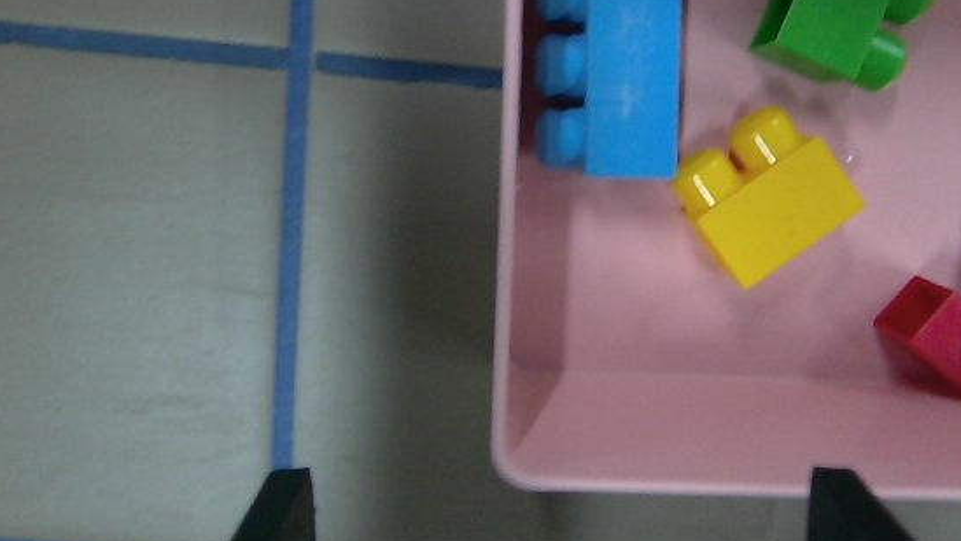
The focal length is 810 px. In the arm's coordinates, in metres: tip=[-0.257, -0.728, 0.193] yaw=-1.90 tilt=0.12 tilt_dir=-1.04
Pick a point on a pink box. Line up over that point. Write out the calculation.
Pink box: pixel (648, 377)
Where the gripper would land: (517, 356)
Gap right in the image ≈ 0.066 m
Gap up in the image ≈ -0.033 m
Image right, in the arm's axes = (cos(yaw), sin(yaw)) = (cos(-1.90), sin(-1.90)) = (-0.323, -0.946)
Image up, in the arm's axes = (-sin(yaw), cos(yaw)) = (0.946, -0.323)
Move = gap right × image right + gap up × image up = 0.066 × (-0.323, -0.946) + (-0.033) × (0.946, -0.323) = (-0.053, -0.052) m
New position = tip + move = (-0.257, -0.728) + (-0.053, -0.052) = (-0.310, -0.780) m
Distance to move = √((-0.053)² + (-0.052)²) = 0.074 m
Lined up already (within 0.02 m)? 0.074 ≥ 0.02, so no
